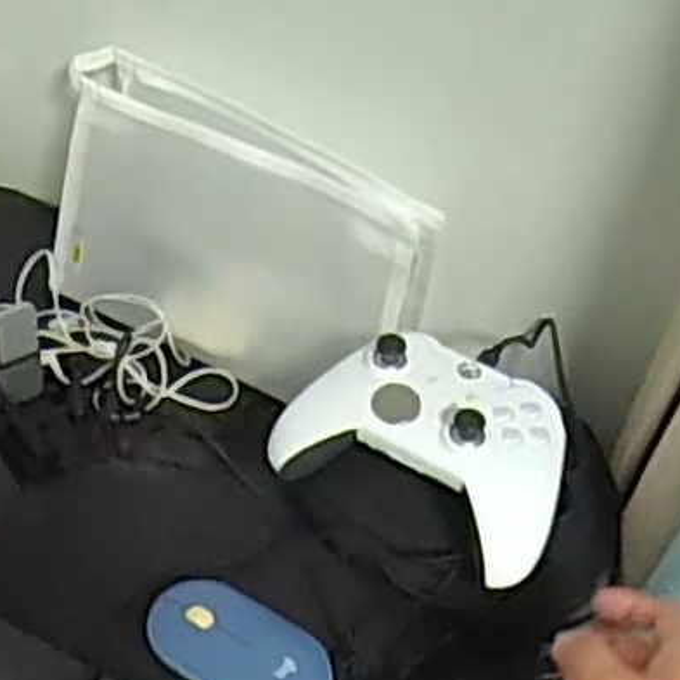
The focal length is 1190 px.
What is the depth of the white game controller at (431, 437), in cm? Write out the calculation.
Endpoints: (287, 405), (546, 548)
True size ~ 15.7 cm
Size in the image = sqrt((546 - 287)**2 + (548 - 405)**2) = 296 px
Depth = focal length * true size / size in the image = 1190 * 15.7 / 296 = 63.1 cm
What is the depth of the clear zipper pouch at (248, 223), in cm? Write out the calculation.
Endpoints: (66, 157), (419, 325)
True size ~ 24.6 cm
Size in the image = sqrt((419 - 66)**2 + (325 - 157)**2) = 391 px
Depth = focal length * true size / size in the image = 1190 * 24.6 / 391 = 74.9 cm
